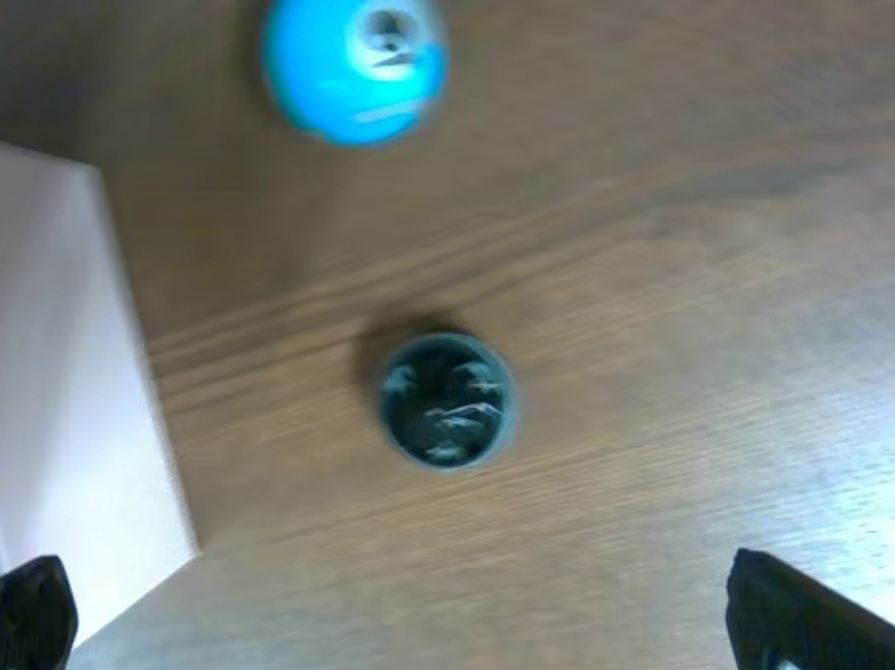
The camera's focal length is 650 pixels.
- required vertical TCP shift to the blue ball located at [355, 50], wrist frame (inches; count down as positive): -2.9
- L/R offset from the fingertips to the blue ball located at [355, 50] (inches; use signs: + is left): 0.4
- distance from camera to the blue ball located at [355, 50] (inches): 8.0
